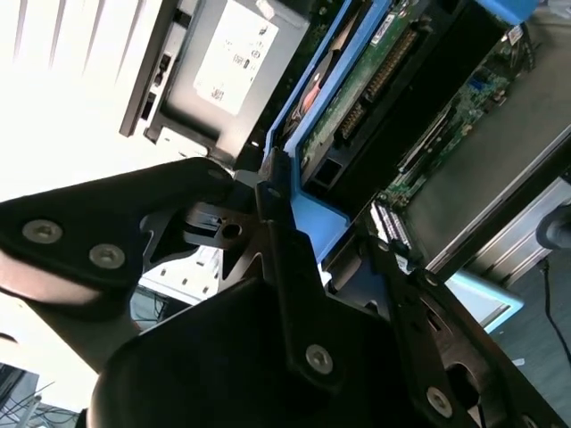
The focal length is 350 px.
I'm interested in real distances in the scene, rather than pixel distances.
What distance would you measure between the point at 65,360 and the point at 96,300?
12 millimetres

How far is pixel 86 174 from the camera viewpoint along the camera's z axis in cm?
51.6

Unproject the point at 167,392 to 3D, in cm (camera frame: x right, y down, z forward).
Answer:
(-1.8, 2.8, 5.4)

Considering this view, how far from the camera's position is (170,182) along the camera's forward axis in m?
0.095

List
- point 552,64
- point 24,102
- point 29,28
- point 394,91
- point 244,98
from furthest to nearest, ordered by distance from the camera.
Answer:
point 24,102 > point 29,28 > point 552,64 > point 244,98 > point 394,91

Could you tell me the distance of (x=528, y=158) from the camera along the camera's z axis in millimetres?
322

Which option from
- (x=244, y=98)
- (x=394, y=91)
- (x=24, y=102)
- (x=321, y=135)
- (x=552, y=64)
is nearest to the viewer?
(x=394, y=91)

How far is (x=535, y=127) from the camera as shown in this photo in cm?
34.0

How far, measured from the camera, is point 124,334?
67 millimetres

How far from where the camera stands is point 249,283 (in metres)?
0.082

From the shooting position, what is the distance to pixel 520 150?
342 millimetres

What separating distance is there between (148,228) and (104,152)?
1.555ft

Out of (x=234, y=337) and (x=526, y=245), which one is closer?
(x=234, y=337)

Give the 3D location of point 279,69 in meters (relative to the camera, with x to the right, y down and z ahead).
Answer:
(-0.004, -0.117, 0.287)

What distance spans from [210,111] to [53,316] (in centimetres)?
26.6

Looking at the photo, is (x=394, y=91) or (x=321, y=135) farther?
(x=321, y=135)

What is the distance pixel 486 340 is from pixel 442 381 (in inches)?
1.35

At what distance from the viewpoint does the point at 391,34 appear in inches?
4.57

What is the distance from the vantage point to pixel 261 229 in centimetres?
9.6

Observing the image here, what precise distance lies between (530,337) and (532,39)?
2.097m

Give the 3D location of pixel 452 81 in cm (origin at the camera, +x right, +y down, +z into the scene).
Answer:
(5.3, -4.1, 11.0)

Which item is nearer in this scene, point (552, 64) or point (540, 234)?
point (552, 64)

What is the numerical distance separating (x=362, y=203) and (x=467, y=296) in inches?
21.75
